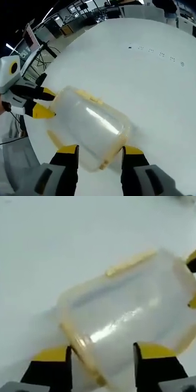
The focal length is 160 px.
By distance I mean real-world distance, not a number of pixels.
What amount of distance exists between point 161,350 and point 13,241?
241mm

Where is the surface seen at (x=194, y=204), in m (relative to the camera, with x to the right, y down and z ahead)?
(0.424, -0.374, 0.515)

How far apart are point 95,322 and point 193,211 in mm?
574

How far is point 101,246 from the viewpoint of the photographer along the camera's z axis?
0.849 feet

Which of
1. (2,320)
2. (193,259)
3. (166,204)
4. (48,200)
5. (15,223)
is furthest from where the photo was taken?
(166,204)

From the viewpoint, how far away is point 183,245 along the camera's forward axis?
0.339m

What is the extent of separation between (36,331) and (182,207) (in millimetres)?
573

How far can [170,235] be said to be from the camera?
0.339m

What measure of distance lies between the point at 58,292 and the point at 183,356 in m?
0.223

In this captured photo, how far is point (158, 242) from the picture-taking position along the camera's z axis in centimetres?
31.2

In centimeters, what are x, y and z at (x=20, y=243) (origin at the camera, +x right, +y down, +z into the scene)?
(-12.1, -7.4, 21.6)

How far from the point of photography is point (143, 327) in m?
0.216

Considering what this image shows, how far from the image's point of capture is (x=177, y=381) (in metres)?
0.060

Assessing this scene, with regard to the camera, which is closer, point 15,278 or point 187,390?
point 187,390

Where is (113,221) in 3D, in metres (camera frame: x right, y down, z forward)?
(0.032, -0.143, 0.293)

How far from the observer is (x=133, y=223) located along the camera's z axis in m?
0.310

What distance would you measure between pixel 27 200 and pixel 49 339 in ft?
0.853

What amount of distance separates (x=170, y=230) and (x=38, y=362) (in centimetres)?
39.8

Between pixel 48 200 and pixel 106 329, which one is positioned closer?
pixel 106 329

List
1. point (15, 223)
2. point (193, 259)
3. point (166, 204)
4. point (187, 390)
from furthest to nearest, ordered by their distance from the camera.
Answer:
1. point (166, 204)
2. point (15, 223)
3. point (193, 259)
4. point (187, 390)

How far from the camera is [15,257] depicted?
205 millimetres

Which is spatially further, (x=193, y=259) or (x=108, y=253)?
(x=108, y=253)

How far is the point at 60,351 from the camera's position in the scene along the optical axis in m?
0.100
